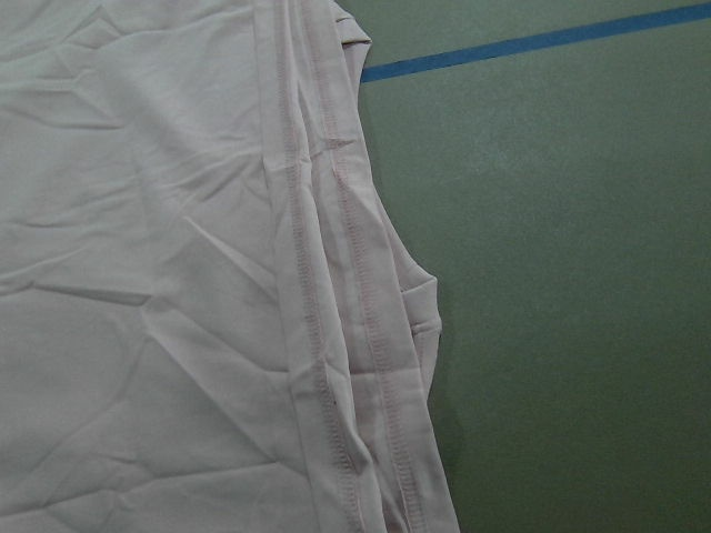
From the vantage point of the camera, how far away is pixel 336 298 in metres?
0.250

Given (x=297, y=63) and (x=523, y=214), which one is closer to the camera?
(x=523, y=214)

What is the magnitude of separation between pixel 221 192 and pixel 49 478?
6.41 inches

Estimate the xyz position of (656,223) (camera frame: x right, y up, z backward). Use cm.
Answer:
(14.0, 1.9, -24.0)

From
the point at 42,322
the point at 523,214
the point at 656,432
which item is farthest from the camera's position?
the point at 42,322

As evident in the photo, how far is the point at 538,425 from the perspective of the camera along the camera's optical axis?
21.8 cm

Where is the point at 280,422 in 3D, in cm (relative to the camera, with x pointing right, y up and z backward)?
(-3.5, -7.2, -23.4)

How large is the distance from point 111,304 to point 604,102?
278mm

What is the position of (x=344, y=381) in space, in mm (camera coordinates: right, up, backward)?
(-5, -53, -234)

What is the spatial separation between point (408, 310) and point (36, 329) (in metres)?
0.197

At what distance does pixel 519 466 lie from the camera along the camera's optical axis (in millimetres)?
214

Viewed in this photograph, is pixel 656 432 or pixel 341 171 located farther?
pixel 341 171

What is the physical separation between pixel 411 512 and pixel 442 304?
3.57 inches

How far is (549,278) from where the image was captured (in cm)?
23.9

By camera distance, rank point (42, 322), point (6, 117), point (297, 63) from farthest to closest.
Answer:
point (6, 117) > point (297, 63) > point (42, 322)

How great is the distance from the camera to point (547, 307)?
234 mm

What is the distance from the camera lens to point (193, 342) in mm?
255

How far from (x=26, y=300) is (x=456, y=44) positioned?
27.8cm

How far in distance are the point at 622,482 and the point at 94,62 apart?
1.226 feet

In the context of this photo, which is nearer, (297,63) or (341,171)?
(341,171)

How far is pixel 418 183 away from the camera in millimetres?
267

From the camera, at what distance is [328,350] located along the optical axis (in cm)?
23.9

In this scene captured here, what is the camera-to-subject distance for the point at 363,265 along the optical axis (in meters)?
0.253
